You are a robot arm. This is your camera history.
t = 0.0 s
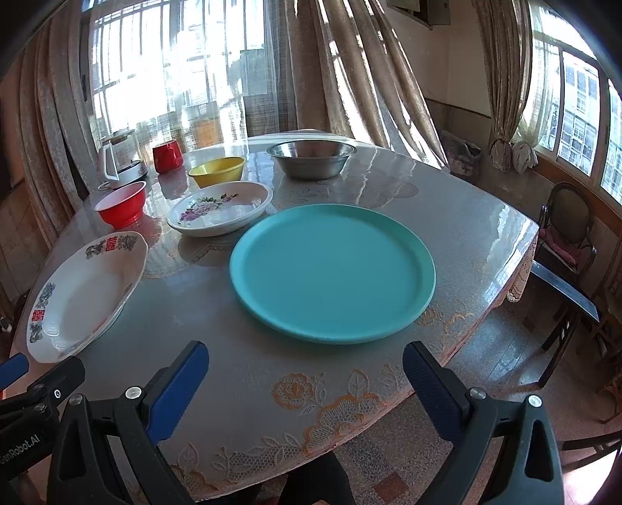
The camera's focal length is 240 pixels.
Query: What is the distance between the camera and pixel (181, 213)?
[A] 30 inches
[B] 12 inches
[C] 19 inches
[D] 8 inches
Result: B
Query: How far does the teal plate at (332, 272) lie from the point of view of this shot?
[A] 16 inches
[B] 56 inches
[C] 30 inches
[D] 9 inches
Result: D
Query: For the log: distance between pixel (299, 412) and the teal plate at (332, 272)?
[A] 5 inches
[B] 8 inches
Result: A
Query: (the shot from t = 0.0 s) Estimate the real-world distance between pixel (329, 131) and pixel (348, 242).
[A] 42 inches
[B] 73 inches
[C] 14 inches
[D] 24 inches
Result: A
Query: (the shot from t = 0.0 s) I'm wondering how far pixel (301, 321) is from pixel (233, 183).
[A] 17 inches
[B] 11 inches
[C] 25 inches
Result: B
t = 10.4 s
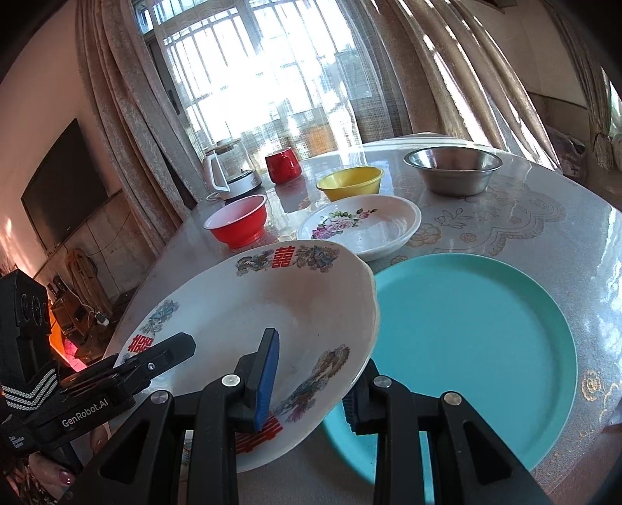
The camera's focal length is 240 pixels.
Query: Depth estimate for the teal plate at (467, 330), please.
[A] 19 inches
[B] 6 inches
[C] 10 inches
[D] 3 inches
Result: B
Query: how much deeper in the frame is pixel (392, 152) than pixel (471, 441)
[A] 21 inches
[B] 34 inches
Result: A
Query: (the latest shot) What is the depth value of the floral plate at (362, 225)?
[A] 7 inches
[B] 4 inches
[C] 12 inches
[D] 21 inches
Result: C
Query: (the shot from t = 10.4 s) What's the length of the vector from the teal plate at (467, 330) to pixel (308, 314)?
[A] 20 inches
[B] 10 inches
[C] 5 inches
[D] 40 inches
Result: C
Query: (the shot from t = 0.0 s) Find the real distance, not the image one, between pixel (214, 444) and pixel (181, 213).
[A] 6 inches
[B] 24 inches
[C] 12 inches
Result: C
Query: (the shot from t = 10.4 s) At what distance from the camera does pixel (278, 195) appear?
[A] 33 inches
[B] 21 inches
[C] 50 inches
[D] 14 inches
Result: B
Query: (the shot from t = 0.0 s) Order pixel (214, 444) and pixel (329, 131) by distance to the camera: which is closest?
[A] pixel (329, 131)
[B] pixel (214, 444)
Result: B
